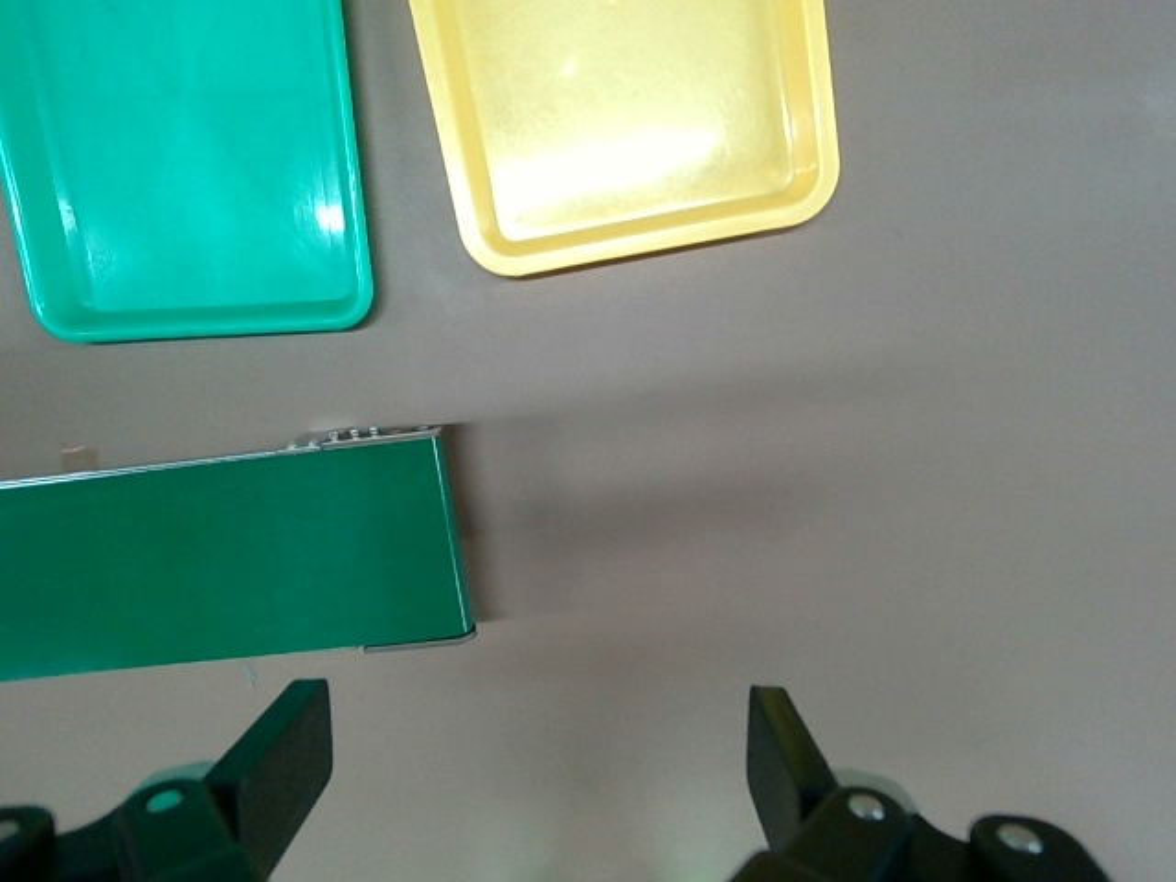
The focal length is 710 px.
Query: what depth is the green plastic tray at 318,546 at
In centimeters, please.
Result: I'd estimate 50.3 centimetres.
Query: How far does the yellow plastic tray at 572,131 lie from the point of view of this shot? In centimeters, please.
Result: It's about 50.3 centimetres away.
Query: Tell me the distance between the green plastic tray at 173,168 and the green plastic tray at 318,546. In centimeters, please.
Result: About 29.6 centimetres, straight-line.
